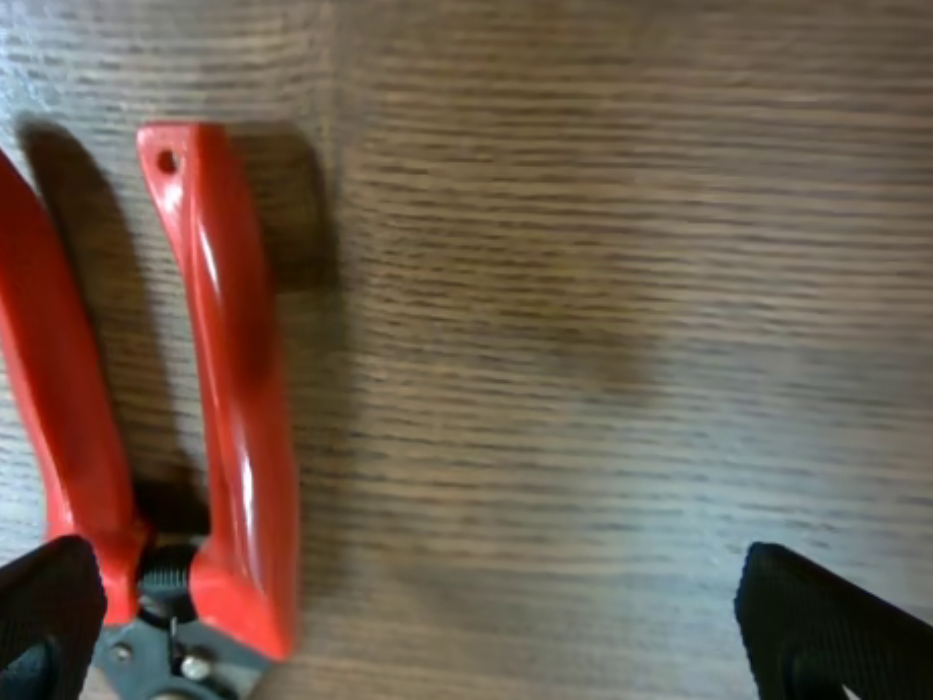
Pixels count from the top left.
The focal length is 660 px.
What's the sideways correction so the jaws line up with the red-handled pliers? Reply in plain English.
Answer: The left/right displacement of the red-handled pliers relative to the tool tip is 42 millimeters to the left.
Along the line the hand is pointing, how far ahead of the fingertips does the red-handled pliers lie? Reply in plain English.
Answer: The along-axis distance from the fingertips to the red-handled pliers works out to 17 millimeters.
